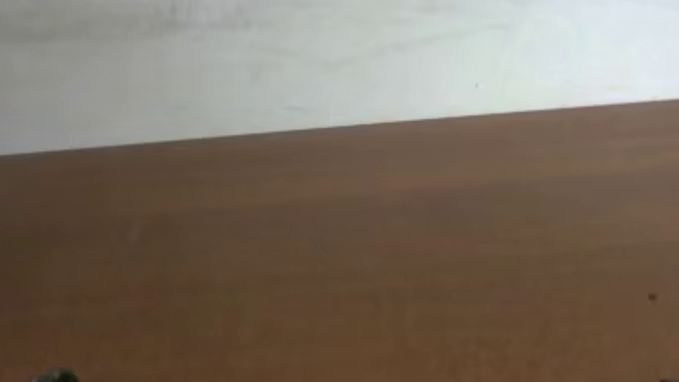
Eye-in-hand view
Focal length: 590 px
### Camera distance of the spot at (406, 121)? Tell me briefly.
Roughly 62.6 centimetres from the viewpoint.

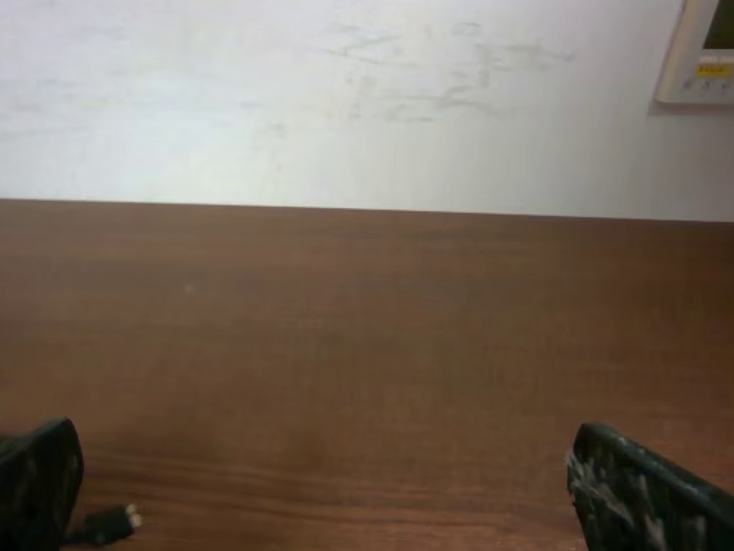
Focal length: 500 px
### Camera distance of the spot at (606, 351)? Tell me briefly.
Roughly 40.6 centimetres from the viewpoint.

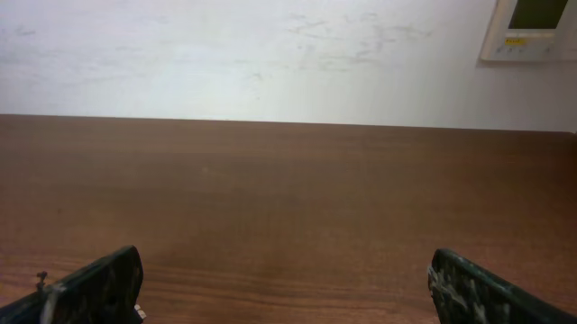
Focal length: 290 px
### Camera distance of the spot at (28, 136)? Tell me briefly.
Roughly 55.7 centimetres from the viewpoint.

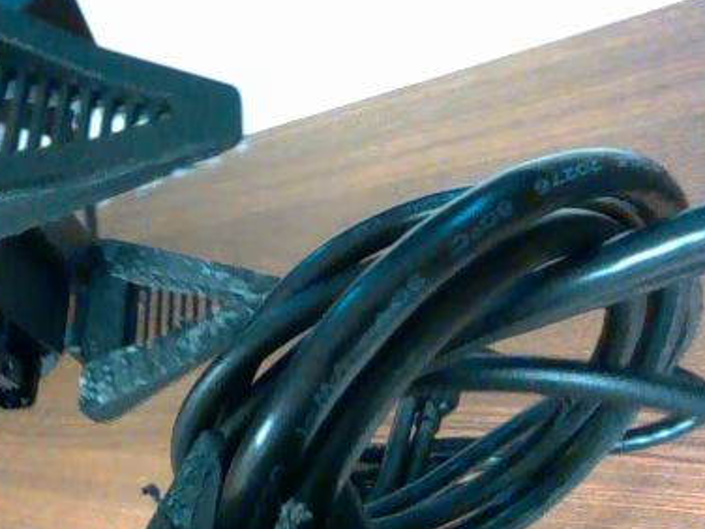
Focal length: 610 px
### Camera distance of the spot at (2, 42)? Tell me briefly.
Roughly 12.0 centimetres from the viewpoint.

